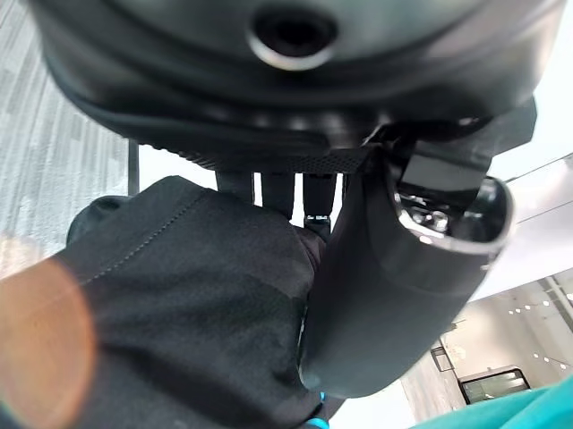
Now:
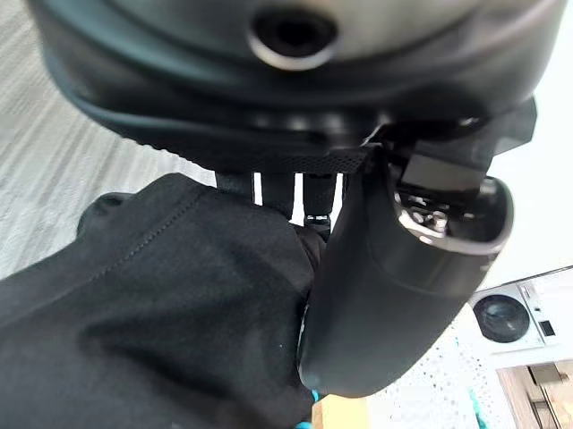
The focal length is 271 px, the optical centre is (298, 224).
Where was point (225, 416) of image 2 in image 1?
moved
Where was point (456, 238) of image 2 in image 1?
on the gripper
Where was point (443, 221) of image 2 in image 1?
on the gripper
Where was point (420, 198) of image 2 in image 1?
on the gripper
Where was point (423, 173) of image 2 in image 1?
on the gripper
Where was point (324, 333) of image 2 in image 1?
on the gripper
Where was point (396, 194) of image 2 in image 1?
on the gripper
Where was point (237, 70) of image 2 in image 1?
on the gripper
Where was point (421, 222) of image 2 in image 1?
on the gripper
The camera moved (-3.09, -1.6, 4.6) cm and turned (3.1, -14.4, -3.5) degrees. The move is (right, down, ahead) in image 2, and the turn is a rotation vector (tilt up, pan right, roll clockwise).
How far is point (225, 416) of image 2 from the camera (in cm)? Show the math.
Match in image 1: it moved, so can't triangulate
Depth ~ 8.4 cm
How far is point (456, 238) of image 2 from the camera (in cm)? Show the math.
Match in image 1: it moves with the camera, so can't triangulate
Depth ~ 5.6 cm
